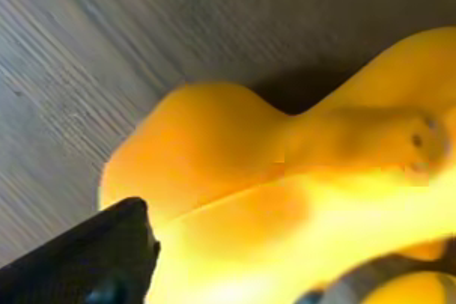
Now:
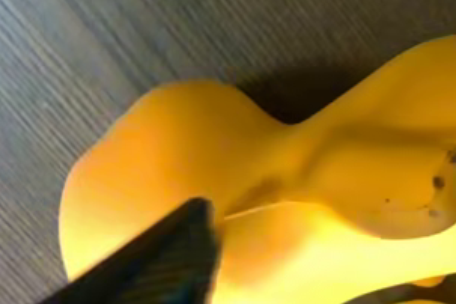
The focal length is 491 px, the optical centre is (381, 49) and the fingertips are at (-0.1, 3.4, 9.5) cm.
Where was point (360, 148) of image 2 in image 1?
[350, 122]
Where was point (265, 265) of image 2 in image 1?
[277, 235]
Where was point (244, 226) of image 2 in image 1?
[255, 200]
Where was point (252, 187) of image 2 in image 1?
[263, 169]
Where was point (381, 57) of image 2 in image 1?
[374, 52]
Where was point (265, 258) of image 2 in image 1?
[276, 228]
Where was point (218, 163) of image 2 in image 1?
[234, 152]
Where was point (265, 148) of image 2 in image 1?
[273, 136]
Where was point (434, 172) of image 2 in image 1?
[412, 131]
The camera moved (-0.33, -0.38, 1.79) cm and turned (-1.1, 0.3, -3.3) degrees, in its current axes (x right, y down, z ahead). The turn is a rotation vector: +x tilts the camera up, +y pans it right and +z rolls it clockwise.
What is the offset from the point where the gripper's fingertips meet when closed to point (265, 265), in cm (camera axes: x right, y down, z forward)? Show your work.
Same point in image 1: (277, 235)
Lens distortion: small
Corrected for the turn = (277, 235) rotated by (1.1, -0.3, 3.3) degrees = (265, 218)
Parallax in y = 218 − 265 = -47 px
Pixels from centre = 218 − 49 = 169 px
Depth = (focal length × move down − pixels from centre × move ahead) / parallax = (491 × (-0.38) − 169 × 1.79) / (-47) = (-186.58 − 302.51) / (-47) = -489.09 / (-47) = 10.4 cm
Right of the camera = (x − centre x) × depth / focal length = (265 − 381) × 10.4 / 491 = -2.5 cm
Down from the camera = (y − centre y) × depth / focal length = (265 − 49) × 10.4 / 491 = 4.6 cm
From the fingertips = (right, down, depth) − fingertips = (-2.5, 4.6, 10.4) − (-0.1, 3.4, 9.5) = (-2.4, 1.2, 0.9) cm
Between the fingers? maybe
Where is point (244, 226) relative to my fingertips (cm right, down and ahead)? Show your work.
Same point in image 1: (255, 200)
Lens distortion: small
Corrected for the turn = (255, 200) rotated by (1.1, -0.3, 3.3) degrees = (245, 182)
Parallax in y = 182 − 226 = -44 px
Pixels from centre = 182 − 49 = 133 px
Depth = (focal length × move down − pixels from centre × move ahead) / parallax = (491 × (-0.38) − 133 × 1.79) / (-44) = (-186.58 − 238.07) / (-44) = -424.65 / (-44) = 9.7 cm
Right of the camera = (x − centre x) × depth / focal length = (244 − 381) × 9.7 / 491 = -2.7 cm
Down from the camera = (y − centre y) × depth / focal length = (226 − 49) × 9.7 / 491 = 3.5 cm
From the fingertips = (right, down, depth) − fingertips = (-2.7, 3.5, 9.7) − (-0.1, 3.4, 9.5) = (-2.6, 0.1, 0.2) cm
Between the fingers? maybe
